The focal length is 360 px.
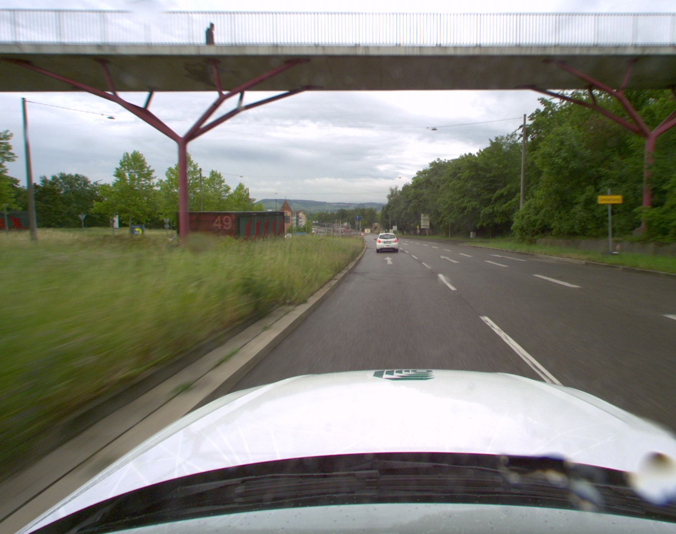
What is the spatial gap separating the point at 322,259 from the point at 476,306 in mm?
7089

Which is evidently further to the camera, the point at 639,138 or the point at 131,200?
the point at 131,200

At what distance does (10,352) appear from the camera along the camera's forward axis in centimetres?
310

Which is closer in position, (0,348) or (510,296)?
(0,348)

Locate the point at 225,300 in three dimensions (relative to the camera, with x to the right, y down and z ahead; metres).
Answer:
(-1.62, 0.47, 5.88)

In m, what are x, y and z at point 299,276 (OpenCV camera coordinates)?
(-0.87, 0.22, 9.32)

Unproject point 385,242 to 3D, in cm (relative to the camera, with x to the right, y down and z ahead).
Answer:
(360, -180, 2613)

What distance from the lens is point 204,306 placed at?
462cm

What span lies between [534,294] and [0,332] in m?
8.75

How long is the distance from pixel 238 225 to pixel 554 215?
839 inches

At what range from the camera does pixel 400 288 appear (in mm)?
10009

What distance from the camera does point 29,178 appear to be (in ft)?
106

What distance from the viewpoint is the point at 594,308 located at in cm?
635

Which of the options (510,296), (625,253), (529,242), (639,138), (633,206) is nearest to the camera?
(510,296)

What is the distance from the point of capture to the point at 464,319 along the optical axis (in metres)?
6.21

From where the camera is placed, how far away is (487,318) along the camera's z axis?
6250 millimetres

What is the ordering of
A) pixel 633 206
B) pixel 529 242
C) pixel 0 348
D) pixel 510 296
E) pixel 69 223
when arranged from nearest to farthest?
pixel 0 348 → pixel 510 296 → pixel 633 206 → pixel 529 242 → pixel 69 223

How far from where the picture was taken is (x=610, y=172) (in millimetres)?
16496

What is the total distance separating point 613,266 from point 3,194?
40373 mm

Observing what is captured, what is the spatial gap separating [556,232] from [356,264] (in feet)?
43.7

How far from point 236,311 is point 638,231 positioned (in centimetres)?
1681

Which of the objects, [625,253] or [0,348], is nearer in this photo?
[0,348]

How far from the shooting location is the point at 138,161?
50096 millimetres
